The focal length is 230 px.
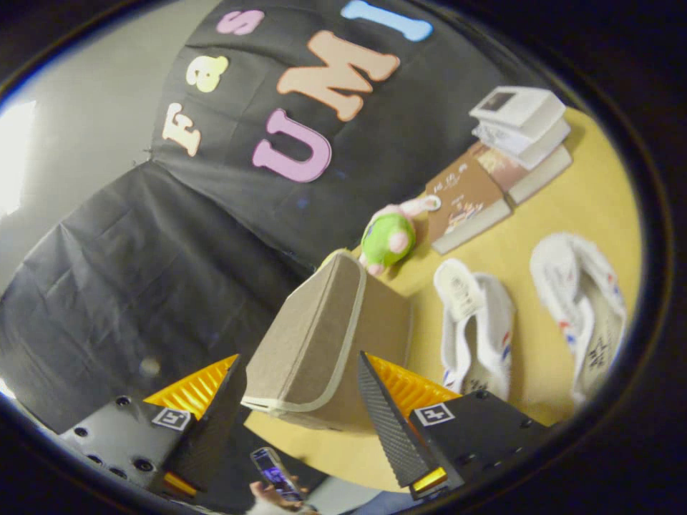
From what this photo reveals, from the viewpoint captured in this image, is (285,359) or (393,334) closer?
(285,359)

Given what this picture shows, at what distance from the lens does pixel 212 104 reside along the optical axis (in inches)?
26.05

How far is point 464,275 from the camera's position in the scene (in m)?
0.230

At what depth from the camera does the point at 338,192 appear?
2.911 ft

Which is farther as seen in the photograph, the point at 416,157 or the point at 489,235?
the point at 416,157

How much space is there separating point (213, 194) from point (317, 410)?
1145mm

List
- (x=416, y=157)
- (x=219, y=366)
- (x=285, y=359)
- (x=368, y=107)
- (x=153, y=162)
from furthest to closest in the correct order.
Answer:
(x=153, y=162) → (x=416, y=157) → (x=368, y=107) → (x=285, y=359) → (x=219, y=366)

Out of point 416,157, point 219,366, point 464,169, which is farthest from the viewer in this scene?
point 416,157

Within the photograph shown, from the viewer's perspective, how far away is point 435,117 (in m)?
0.583

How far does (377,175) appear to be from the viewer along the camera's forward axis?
0.802 metres

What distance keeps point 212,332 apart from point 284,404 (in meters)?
0.712

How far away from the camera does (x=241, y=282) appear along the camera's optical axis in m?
0.891

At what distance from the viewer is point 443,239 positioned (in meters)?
0.411

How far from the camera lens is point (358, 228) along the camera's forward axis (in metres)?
0.964

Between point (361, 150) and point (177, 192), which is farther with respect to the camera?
point (177, 192)

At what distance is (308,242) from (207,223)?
0.488 m

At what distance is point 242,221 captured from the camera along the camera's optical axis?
41.35 inches

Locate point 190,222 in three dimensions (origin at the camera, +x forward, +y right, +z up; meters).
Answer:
(0.912, -0.698, 0.199)

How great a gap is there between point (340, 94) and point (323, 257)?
812 millimetres

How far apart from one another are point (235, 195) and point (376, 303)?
0.942 meters

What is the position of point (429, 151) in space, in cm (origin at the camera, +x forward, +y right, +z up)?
(68.5, 30.3, 40.4)

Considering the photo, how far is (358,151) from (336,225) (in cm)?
36.8

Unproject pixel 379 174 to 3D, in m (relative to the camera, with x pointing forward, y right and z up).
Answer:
(0.796, 0.139, 0.340)
